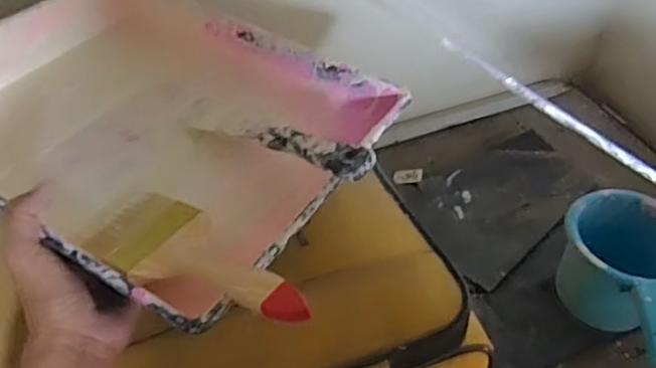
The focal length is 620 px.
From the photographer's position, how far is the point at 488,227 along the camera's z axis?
879 mm

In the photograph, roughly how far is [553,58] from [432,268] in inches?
26.69

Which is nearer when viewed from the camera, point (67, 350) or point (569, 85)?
point (67, 350)

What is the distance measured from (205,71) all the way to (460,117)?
538 mm

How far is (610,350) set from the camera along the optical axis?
2.464 ft

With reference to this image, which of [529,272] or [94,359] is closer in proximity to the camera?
[94,359]

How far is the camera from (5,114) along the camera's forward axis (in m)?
0.552

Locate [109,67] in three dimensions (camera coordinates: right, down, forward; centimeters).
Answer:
(-21.5, -11.4, 60.6)

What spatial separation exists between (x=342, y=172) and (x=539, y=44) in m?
0.715

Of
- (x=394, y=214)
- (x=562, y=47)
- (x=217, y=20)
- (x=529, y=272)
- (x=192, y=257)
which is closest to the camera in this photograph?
(x=192, y=257)

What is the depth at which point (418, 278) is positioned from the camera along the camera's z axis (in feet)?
1.612

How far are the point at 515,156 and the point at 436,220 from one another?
20.4 cm

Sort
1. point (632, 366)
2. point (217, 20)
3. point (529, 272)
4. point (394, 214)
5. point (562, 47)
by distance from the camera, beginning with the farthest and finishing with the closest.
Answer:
point (562, 47)
point (529, 272)
point (632, 366)
point (217, 20)
point (394, 214)

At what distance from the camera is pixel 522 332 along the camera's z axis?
75.9 cm

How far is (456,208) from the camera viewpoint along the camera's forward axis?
2.956 ft

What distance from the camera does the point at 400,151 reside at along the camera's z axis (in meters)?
1.008

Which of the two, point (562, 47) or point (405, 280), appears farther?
point (562, 47)

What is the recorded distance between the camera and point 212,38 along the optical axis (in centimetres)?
60.2

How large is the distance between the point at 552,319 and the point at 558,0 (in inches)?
19.83

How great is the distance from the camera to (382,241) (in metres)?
0.508

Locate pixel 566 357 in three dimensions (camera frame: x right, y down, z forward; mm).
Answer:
(287, 209, 740)

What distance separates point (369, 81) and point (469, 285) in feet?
1.225

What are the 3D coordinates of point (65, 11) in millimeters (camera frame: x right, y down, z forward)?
(-252, -166, 591)
